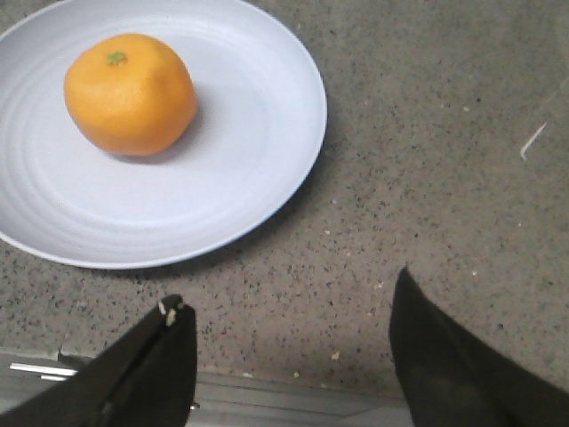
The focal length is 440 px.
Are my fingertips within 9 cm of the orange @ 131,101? no
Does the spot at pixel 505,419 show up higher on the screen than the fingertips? No.
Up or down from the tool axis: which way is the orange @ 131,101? You'd move up.
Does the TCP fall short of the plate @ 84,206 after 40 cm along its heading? no
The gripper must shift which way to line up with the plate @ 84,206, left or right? That's left.
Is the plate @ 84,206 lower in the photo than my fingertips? No.
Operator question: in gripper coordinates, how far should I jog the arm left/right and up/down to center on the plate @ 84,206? It's 12.4 cm left and 2.5 cm down in the gripper's frame.
